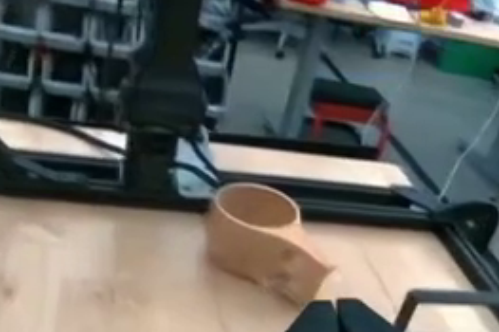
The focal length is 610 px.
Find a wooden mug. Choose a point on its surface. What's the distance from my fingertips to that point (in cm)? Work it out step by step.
Where the fingertips would meet: pixel (331, 323), depth ≈ 10.9 cm
Wooden mug: pixel (258, 247), depth ≈ 58.1 cm
Forward = object depth - fingertip depth = 58.1 - 10.9 = 47.2 cm
Right of the fingertips ≈ -2.3 cm
Down from the fingertips ≈ 0.9 cm
Total distance = √(forward² + right² + down²) = √(47.2² + (-2.3)² + 0.9²) = 47.3 cm
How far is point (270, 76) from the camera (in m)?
3.748
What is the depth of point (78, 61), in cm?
222.0
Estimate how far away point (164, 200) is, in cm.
68.1
